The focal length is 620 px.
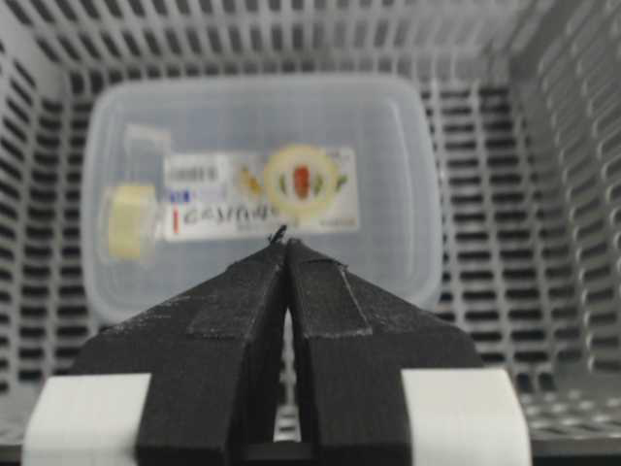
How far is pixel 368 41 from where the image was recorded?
1.414 feet

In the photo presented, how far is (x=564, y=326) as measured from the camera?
0.405 metres

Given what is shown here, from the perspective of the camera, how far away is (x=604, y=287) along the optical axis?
0.374 metres

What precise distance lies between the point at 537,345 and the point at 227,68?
291 mm

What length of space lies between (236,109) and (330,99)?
0.060 meters

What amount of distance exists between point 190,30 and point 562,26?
0.813 ft

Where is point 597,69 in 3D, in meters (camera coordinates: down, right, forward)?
(-0.098, 0.183, 0.378)

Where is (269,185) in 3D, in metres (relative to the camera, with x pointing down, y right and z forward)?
(-0.026, -0.018, 0.368)

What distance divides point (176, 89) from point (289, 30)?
3.51 inches

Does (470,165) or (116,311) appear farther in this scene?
(470,165)

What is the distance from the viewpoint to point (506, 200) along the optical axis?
44.3 cm

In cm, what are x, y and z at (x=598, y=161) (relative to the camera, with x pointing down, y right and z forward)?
(-4.2, 18.7, 38.4)

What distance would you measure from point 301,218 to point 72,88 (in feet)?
0.721

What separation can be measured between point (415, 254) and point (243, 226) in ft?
0.334

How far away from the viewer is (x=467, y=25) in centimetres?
42.9

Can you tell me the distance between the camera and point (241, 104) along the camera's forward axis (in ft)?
1.276

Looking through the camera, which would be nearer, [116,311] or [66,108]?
[116,311]

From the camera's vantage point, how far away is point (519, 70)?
0.463 m

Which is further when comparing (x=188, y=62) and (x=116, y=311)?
(x=188, y=62)

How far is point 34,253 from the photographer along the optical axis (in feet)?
1.349

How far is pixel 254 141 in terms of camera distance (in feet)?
1.249
